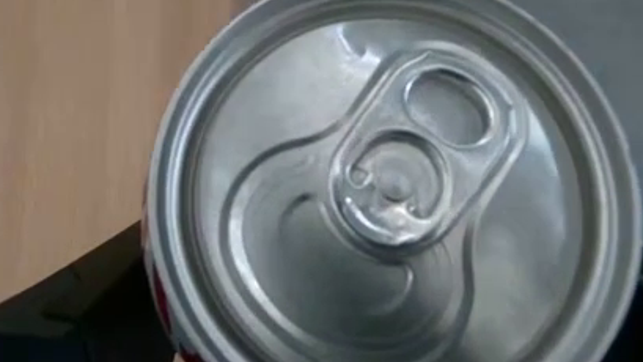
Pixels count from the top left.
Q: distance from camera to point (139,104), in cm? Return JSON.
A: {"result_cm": 19}
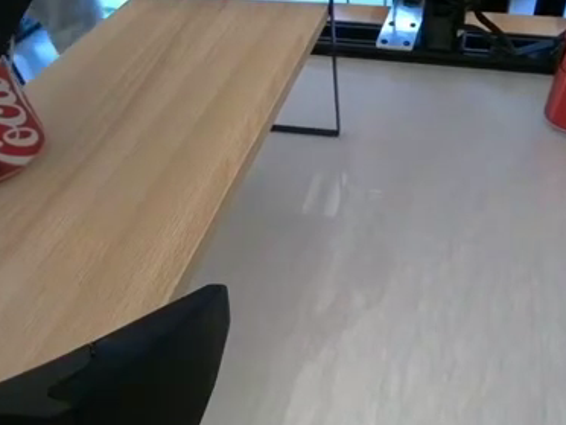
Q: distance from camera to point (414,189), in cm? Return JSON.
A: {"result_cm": 47}
